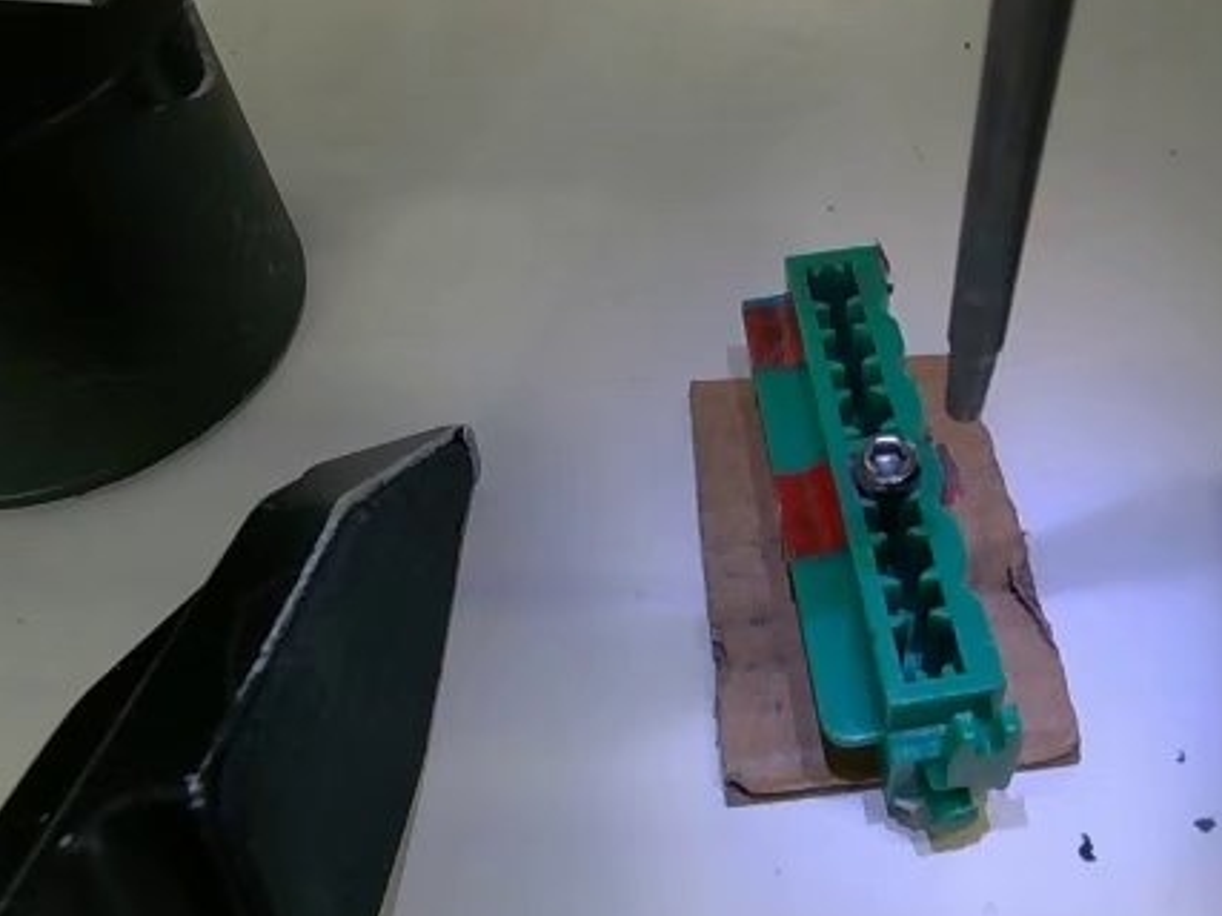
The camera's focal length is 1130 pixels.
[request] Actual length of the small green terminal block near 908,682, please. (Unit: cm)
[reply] Approximately 5.0 cm.
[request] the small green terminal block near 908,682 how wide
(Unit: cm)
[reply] Approximately 1.3 cm.
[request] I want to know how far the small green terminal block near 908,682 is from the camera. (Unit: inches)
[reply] Approximately 3.2 in.
